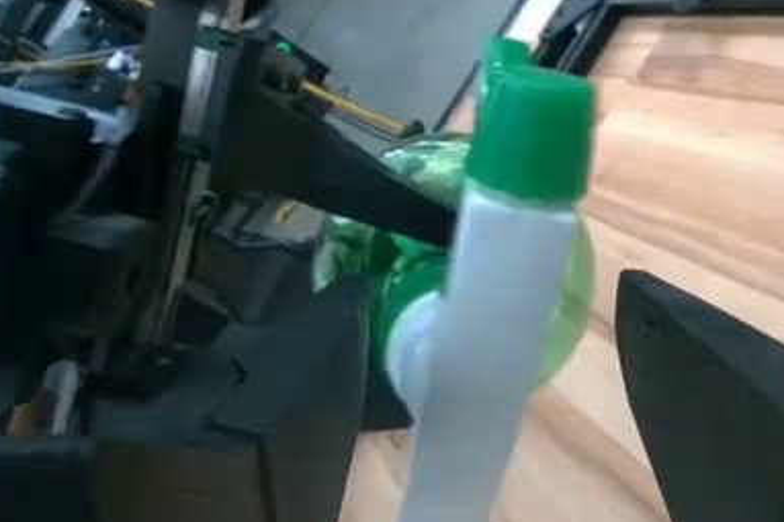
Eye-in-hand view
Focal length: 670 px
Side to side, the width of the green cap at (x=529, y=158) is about 0.6 inches.
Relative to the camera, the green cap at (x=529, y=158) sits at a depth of 3.2 inches.
